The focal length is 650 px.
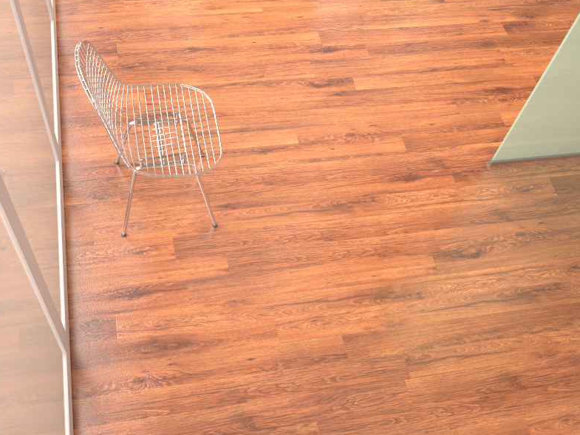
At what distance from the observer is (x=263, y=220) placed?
10.7 ft

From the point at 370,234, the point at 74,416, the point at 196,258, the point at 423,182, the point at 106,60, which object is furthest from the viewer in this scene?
the point at 106,60

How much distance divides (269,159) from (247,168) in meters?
0.14

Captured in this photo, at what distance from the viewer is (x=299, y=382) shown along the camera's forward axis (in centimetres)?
279

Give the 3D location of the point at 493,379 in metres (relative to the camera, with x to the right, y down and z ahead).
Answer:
(0.91, 0.73, 2.92)

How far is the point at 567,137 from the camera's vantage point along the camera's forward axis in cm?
360

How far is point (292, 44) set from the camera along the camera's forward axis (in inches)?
158

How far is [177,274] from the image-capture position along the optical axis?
302 centimetres

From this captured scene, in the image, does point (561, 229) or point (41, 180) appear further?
point (561, 229)

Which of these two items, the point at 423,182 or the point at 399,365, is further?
the point at 423,182

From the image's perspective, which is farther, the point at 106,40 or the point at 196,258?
the point at 106,40

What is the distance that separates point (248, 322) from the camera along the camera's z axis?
2929 mm

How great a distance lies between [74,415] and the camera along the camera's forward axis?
259 cm

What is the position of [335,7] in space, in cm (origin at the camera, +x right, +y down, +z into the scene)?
(29, -132, 426)

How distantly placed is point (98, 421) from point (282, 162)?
63.7 inches

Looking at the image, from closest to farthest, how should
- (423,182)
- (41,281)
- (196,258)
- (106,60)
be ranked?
1. (41,281)
2. (196,258)
3. (423,182)
4. (106,60)

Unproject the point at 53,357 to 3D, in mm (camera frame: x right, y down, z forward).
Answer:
(-869, 514, 2327)

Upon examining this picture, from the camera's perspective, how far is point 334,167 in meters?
3.51

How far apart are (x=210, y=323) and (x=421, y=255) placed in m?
1.11

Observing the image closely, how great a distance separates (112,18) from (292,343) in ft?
7.60

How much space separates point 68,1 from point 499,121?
2.66m

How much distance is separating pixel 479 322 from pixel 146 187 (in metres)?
1.75

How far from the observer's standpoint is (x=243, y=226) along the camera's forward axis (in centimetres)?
322
